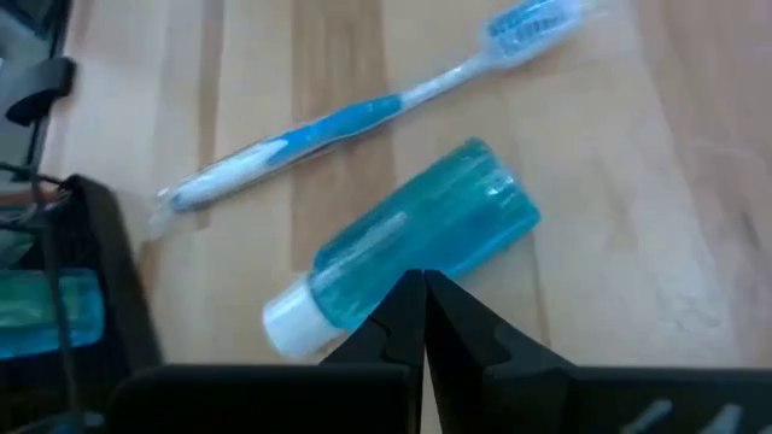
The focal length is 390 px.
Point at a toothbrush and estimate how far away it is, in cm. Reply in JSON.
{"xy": [526, 29], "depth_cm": 12.6}
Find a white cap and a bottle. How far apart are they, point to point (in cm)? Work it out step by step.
White cap: at (298, 327), depth ≈ 12.4 cm
Bottle: at (462, 210), depth ≈ 11.5 cm
Difference across the image ≈ 6.2 cm
Depth difference = 12.4 − 11.5 = 0.9 cm
Straight-line distance = √(difference across the image² + depth difference²) = √(6.2² + 0.9²) = 6.3 cm
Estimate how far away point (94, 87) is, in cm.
24.4
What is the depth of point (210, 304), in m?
0.166
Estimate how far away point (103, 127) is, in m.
0.230
